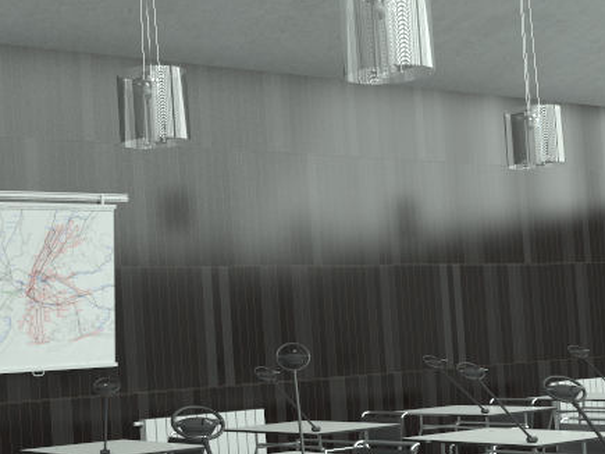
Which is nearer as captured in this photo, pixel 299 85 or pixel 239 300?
pixel 239 300

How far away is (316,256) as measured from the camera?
31.7 feet

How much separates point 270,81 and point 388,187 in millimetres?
1403

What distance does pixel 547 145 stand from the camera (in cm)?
807

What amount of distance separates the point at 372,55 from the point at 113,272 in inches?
152

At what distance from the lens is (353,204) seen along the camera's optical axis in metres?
9.97

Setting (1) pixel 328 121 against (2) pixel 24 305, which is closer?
(2) pixel 24 305

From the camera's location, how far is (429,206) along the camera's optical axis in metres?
10.5

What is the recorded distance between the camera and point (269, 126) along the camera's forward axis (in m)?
9.51

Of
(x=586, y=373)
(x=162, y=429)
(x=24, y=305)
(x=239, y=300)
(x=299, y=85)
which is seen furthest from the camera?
(x=586, y=373)

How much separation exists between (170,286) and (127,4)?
1.99 metres

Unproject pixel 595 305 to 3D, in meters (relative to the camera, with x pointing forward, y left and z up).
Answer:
(11.80, -2.70, -0.74)

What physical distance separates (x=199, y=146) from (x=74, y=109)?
3.49ft

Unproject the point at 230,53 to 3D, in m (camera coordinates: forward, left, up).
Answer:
(9.13, 0.54, 1.27)

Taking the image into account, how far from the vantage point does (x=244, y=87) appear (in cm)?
941

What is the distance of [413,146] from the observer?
10.5 metres

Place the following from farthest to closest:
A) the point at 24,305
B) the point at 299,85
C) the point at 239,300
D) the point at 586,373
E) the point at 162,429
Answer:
the point at 586,373, the point at 299,85, the point at 239,300, the point at 162,429, the point at 24,305

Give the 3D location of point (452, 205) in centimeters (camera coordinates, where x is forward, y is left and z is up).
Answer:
(1071, -126, 18)

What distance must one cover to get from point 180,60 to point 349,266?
215cm

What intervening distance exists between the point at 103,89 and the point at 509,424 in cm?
362

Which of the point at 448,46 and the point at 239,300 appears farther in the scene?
the point at 448,46

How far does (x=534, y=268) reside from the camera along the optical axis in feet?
37.1

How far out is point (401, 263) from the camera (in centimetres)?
1023
